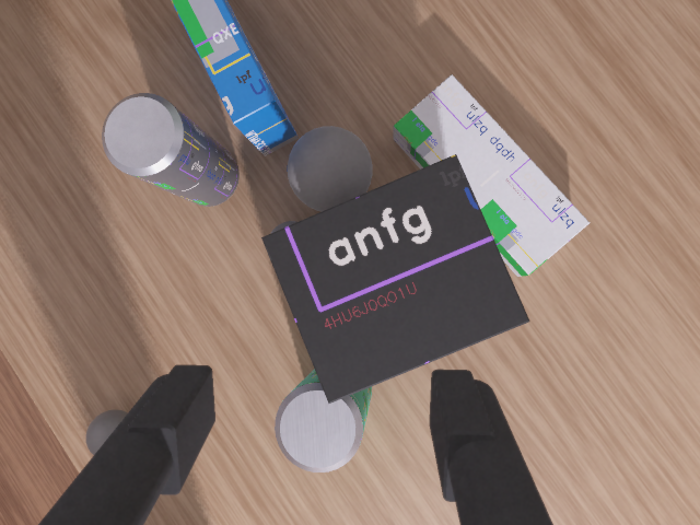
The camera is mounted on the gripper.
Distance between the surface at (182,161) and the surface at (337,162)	109 millimeters
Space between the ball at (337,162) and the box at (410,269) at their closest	30 millimeters
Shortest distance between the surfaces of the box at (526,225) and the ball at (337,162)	26 millimeters
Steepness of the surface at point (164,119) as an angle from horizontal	0°
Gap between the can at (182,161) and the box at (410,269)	98 millimeters
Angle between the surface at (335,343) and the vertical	90°
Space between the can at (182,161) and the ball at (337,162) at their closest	48 millimeters
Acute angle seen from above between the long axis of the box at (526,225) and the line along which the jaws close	48°
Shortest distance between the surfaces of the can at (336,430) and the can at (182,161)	158 millimeters
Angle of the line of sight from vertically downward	5°
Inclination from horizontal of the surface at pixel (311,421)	0°
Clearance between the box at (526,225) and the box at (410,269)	24 millimeters
